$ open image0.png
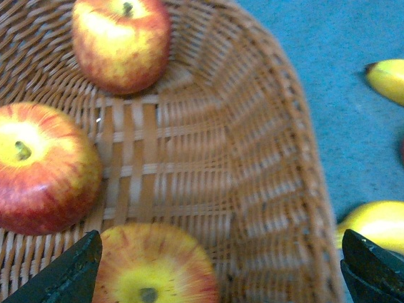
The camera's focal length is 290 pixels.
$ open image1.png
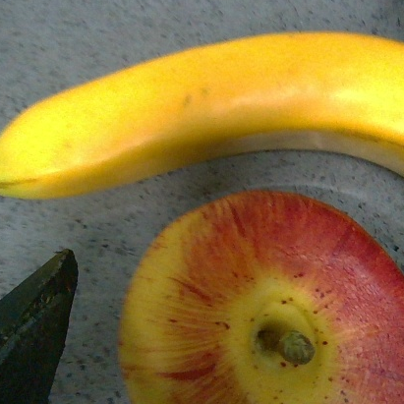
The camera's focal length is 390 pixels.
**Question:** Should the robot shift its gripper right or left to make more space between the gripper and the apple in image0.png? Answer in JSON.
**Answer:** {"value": "right"}

